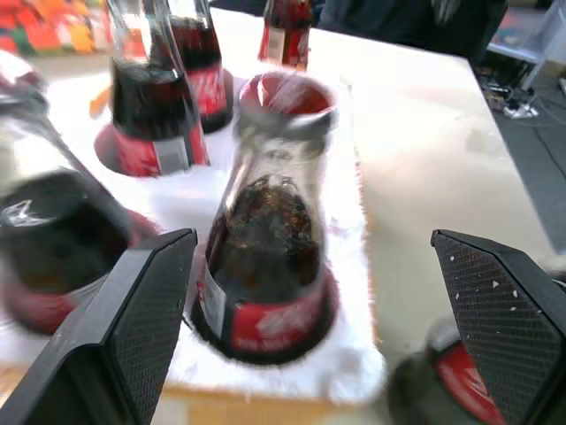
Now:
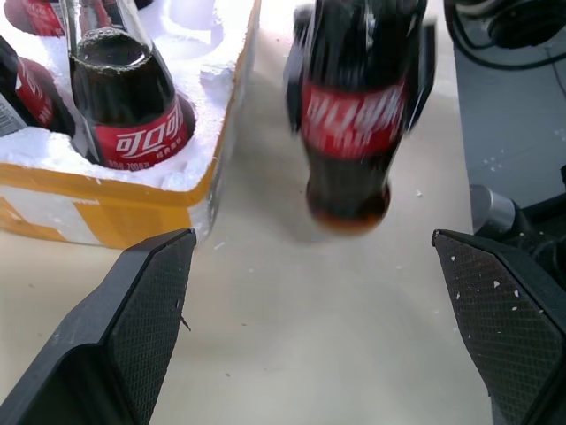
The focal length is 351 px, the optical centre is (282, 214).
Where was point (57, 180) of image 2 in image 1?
[186, 392]
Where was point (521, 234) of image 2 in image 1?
out of view
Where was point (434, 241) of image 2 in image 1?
on the gripper
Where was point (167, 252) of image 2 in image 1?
on the gripper
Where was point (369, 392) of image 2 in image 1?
out of view
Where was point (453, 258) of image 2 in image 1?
on the gripper
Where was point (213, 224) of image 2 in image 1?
hidden
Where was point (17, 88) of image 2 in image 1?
hidden
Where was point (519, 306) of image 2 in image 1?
on the gripper
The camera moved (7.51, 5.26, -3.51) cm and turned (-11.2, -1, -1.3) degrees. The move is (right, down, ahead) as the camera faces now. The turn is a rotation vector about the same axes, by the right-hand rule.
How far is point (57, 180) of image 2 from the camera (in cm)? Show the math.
Same point in image 1: (186, 392)
Lens distortion: small
Without the rotation = (186, 392) rotated by (11.2, 1, 1.3) degrees = (196, 310)
Disparity in x = 196 - 57 = 139 px
Pixels from centre = 196 - 282 = -86 px
Depth = (focal length · move right - pixels from centre · move ahead) / disparity = (351 · 7.51 - (-86) · (-3.51)) / 139 = (2636.01 - 301.86) / 139 = 2334.15 / 139 = 16.8 cm
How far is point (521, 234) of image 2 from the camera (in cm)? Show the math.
Same point in image 1: out of view, so can't triangulate
Depth by eye ≈ 48.0 cm
